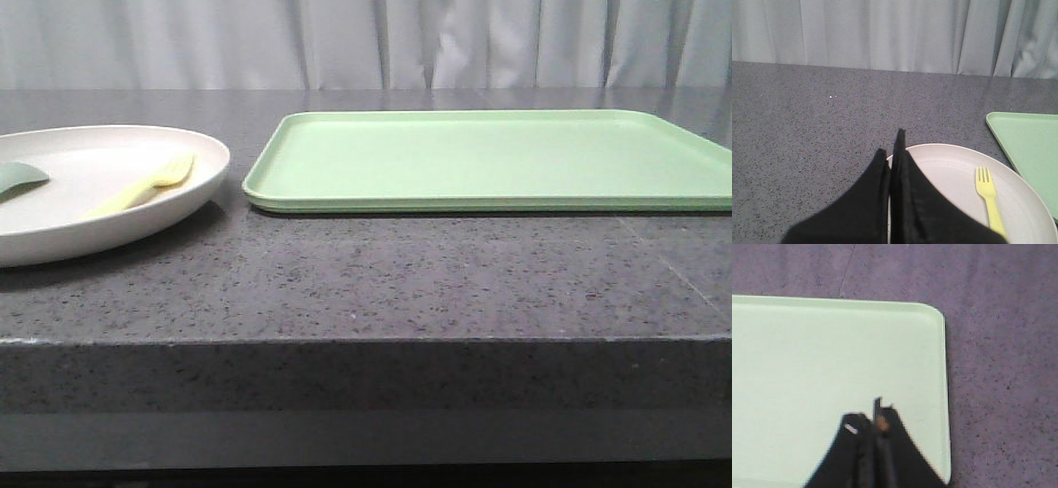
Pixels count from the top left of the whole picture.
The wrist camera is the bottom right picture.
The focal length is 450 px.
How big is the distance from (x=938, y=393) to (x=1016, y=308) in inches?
7.24

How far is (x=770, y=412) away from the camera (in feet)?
1.31

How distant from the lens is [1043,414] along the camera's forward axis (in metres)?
0.41

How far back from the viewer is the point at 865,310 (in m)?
0.53

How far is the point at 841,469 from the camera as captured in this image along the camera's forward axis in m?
0.09

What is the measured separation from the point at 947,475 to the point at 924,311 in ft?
0.74

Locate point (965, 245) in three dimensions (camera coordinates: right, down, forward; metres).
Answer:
(0.108, -0.183, 0.689)

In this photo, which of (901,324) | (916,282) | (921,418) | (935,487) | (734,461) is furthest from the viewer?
(916,282)

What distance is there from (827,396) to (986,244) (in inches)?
15.79

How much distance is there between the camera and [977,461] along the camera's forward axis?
14.65 inches

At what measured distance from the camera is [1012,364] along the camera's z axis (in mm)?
465

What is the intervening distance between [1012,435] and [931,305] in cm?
21.0

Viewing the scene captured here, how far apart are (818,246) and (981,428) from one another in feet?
1.36

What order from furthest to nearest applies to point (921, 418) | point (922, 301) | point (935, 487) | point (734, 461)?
point (922, 301) → point (921, 418) → point (734, 461) → point (935, 487)

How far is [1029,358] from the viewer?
475 mm

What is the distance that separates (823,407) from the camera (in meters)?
0.41

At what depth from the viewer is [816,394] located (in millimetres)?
417

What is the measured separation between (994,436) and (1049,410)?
0.06 m

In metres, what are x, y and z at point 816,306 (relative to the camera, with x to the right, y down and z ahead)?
(-0.092, -0.070, 0.529)

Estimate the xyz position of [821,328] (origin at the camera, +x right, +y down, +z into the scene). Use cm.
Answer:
(-8.1, -4.1, 49.6)

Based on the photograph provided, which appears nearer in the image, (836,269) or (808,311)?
(808,311)

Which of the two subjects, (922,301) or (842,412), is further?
(922,301)
